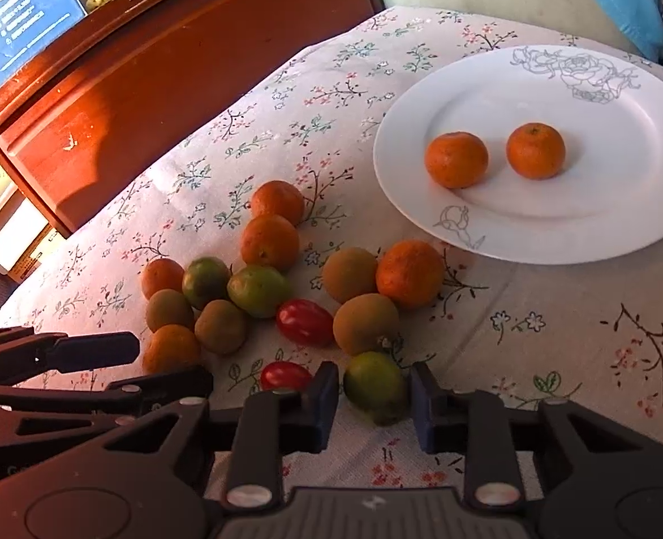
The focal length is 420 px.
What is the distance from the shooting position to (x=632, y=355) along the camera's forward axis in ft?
0.45

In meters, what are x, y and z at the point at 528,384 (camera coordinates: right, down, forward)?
(0.076, 0.045, 0.148)

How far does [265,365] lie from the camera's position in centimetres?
19.8

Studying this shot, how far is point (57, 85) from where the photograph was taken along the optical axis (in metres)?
0.31

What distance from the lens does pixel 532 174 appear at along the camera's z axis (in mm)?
191

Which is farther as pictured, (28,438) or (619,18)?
(619,18)

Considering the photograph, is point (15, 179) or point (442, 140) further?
point (15, 179)

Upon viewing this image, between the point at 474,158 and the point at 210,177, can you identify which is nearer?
the point at 474,158

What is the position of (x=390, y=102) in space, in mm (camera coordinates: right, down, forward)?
(42, -126, 300)

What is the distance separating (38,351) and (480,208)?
0.769ft

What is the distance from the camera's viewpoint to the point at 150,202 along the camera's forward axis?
35.0cm

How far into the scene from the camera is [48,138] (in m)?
0.33

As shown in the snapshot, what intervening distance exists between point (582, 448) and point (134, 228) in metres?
0.35

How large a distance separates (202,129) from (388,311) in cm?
31.4

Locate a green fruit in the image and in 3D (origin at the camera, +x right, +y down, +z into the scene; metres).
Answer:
(376, 387), at (0.016, 0.043, 0.149)

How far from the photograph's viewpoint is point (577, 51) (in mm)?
240

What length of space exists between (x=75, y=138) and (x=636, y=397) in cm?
46.6

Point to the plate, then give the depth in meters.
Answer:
[662,221], 0.146 meters

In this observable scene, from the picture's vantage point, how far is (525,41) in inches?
11.24
